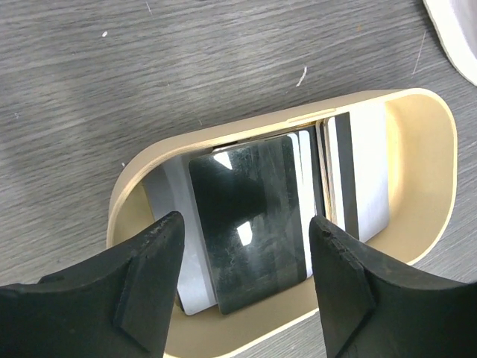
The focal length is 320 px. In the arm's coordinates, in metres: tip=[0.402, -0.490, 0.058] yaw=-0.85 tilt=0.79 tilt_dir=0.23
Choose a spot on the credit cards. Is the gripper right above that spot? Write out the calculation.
Credit cards: pixel (250, 209)
Spot straight below the gripper: (236, 214)
Gap right in the image: about 0.008 m
Gap up in the image: about 0.001 m
Image right, in the arm's axes = (cos(yaw), sin(yaw)) = (cos(-0.85), sin(-0.85)) = (0.660, -0.751)
Image up, in the arm's axes = (-sin(yaw), cos(yaw)) = (0.751, 0.660)
Move = gap right * image right + gap up * image up = 0.008 * (0.660, -0.751) + 0.001 * (0.751, 0.660) = (0.006, -0.005) m
New position = tip + move = (0.402, -0.490) + (0.006, -0.005) = (0.408, -0.495) m
Length of the move = sqrt(0.006^2 + (-0.005)^2) = 0.008 m
Lined up (within 0.02 m)? 0.008 < 0.02, so yes
